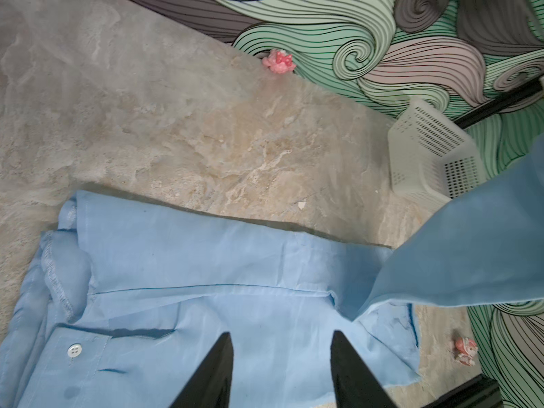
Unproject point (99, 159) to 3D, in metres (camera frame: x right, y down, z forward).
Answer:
(-0.236, -0.056, 0.326)

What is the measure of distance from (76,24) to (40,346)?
40.8cm

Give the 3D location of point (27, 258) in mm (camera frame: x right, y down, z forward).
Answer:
(-280, 58, 273)

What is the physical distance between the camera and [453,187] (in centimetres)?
72.4

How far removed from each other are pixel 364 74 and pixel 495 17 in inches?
10.52

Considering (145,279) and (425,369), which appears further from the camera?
(425,369)

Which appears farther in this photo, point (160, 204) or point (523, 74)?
point (523, 74)

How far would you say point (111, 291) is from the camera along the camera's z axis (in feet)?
0.916

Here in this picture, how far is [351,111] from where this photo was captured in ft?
2.055

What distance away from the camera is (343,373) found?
73mm

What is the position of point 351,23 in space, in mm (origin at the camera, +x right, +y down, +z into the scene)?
(169, -356, 485)

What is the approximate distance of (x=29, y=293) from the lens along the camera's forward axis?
0.262 m

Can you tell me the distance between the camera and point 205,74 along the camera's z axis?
0.440 meters

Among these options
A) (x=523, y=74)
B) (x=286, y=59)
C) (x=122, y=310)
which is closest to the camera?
(x=122, y=310)

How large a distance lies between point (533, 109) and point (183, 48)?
36.25 inches

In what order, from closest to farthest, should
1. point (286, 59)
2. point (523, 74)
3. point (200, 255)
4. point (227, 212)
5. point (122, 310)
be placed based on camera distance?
1. point (122, 310)
2. point (200, 255)
3. point (227, 212)
4. point (286, 59)
5. point (523, 74)

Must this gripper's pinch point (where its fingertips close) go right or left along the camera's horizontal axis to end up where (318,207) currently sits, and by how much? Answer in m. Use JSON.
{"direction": "right", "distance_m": 0.096}

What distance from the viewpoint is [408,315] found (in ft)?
1.651

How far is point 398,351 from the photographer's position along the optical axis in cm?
46.0

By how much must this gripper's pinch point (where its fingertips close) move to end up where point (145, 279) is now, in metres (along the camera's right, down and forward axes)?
(-0.166, 0.038, 0.206)

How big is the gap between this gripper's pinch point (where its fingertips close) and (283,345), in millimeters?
305

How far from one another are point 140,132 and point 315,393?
466mm

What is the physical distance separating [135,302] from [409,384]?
51.5cm

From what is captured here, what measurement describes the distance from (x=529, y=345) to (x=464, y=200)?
660 millimetres

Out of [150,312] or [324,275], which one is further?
[324,275]

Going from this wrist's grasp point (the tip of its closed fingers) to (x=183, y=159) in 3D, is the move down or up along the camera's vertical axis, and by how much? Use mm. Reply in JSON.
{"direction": "up", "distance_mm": 119}

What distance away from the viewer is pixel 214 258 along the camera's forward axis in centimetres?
34.2
